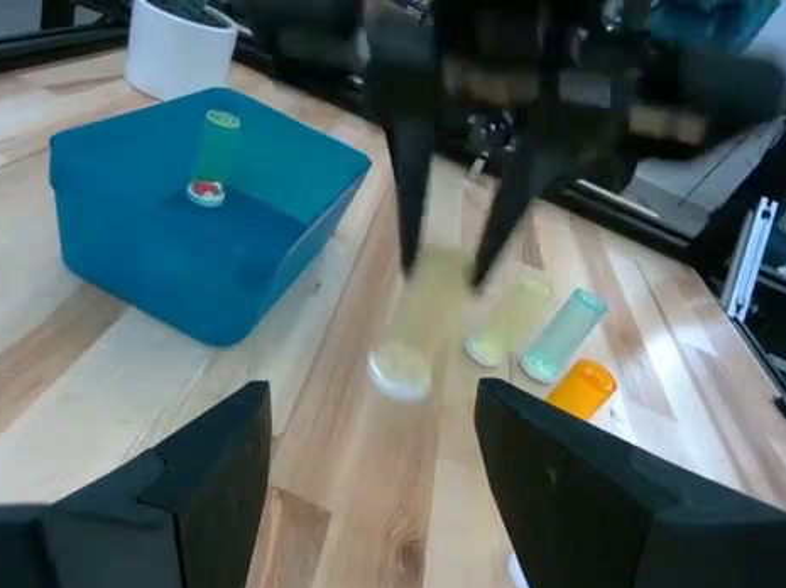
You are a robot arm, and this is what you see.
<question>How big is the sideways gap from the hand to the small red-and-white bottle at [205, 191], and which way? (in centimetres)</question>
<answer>Left: 10.0 centimetres.</answer>
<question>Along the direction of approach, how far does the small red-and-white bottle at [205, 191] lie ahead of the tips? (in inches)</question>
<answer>11.6 inches.</answer>
